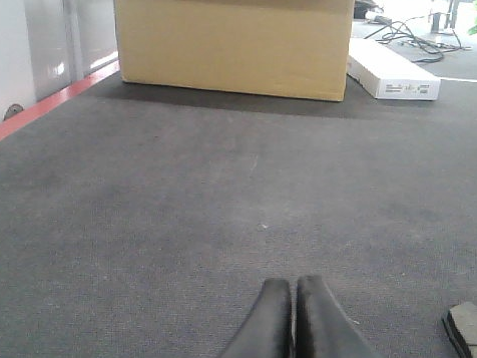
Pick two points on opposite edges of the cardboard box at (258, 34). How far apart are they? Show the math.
Real size ≈ 44.9 cm
Endpoints: (117, 34), (349, 34)
Size in the image = 349 - 117 = 232 px
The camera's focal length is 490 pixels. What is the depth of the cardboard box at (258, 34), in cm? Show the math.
Distance from the camera = focal length × real size / size in the image = 490 × 44.9 / 232 = 94.8 cm
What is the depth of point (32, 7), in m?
0.867
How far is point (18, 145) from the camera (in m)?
0.667
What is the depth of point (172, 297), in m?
0.393
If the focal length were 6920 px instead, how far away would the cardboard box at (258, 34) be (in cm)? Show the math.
Distance from the camera = focal length × real size / size in the image = 6920 × 44.9 / 232 = 1339.3 cm
